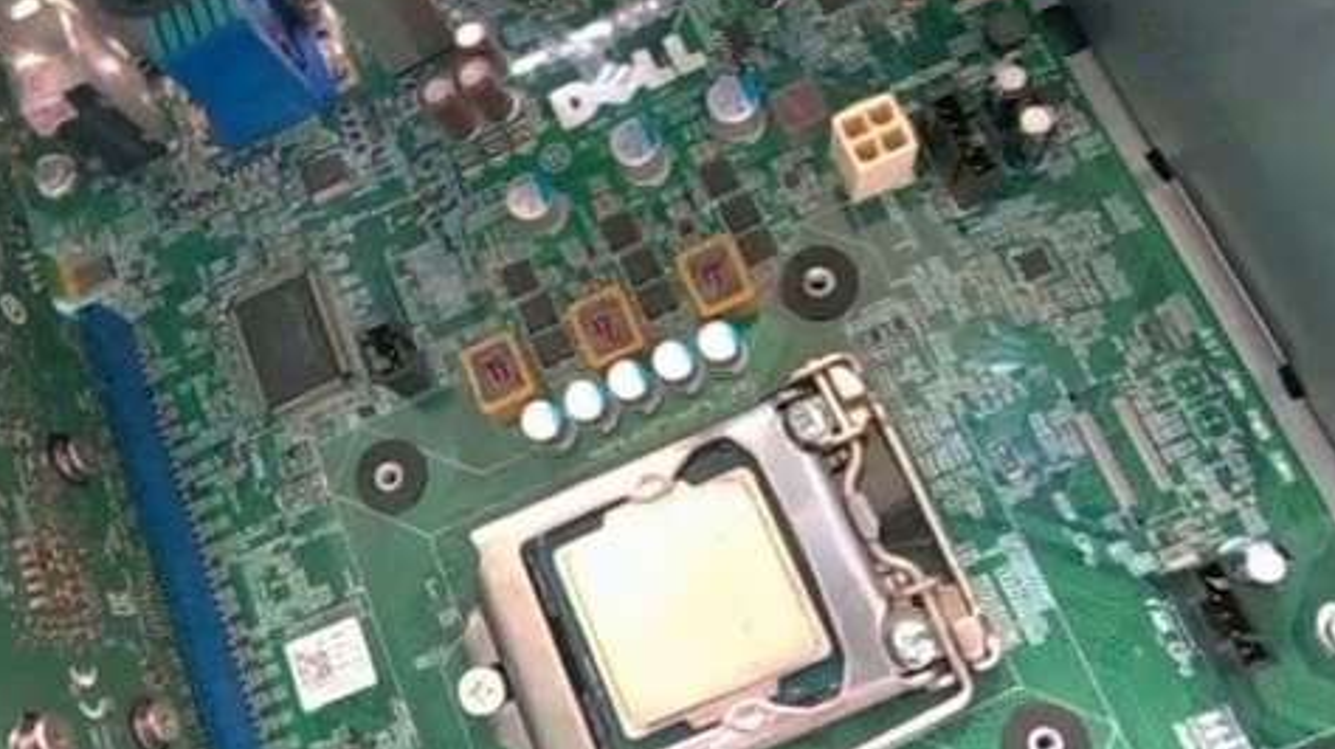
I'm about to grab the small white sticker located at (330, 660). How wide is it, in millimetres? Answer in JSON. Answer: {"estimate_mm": 13}
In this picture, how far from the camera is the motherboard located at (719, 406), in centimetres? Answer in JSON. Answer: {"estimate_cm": 17.4}
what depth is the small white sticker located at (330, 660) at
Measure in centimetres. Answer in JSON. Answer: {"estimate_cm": 17.8}
